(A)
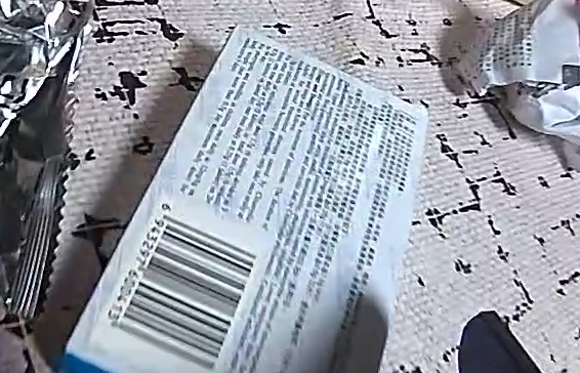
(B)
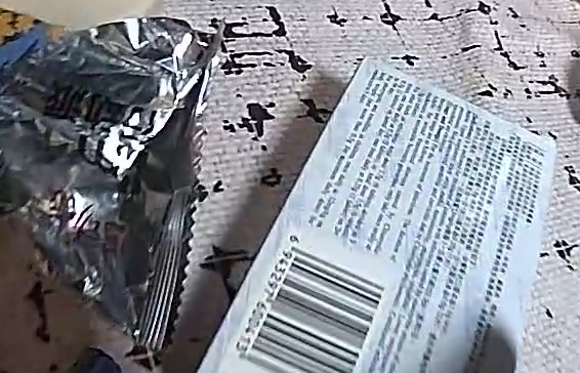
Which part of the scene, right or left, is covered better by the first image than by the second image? right
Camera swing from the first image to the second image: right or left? left
